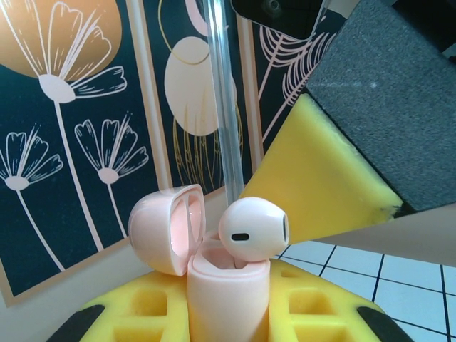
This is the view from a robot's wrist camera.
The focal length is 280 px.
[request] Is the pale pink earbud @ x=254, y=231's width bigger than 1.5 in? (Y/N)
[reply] N
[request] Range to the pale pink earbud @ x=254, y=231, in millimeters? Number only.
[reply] 67
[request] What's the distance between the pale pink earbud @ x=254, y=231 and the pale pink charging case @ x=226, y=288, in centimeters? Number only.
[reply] 1.5
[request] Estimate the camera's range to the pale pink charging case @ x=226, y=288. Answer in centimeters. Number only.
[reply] 6.0
